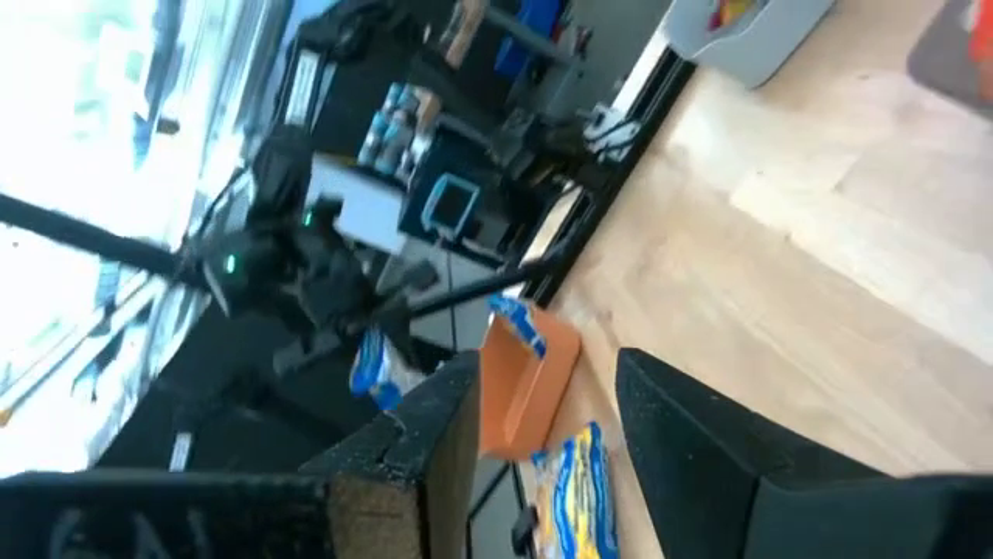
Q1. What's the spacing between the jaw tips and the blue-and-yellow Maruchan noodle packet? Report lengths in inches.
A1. 16.5 inches.

